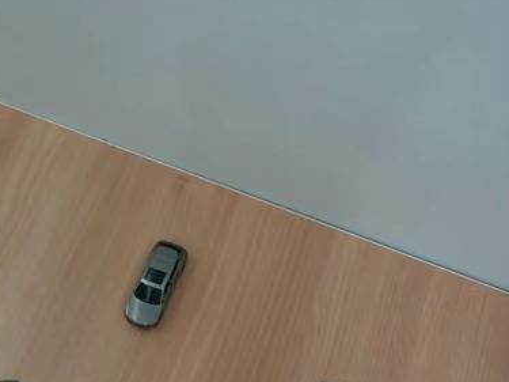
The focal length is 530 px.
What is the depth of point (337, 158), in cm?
33.1
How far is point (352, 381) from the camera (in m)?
0.383
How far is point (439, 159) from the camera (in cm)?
29.5
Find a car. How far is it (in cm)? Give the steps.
Pixel: (167, 260)
Edge pixels: (137, 325), (174, 245)
Apparent size = √((174 - 137)² + (325 - 245)²) = 88 px
Actual size ≈ 6.3 cm
Distance from the camera = focal length × actual size / apparent size = 530 × 6.3 / 88 = 37.9 cm
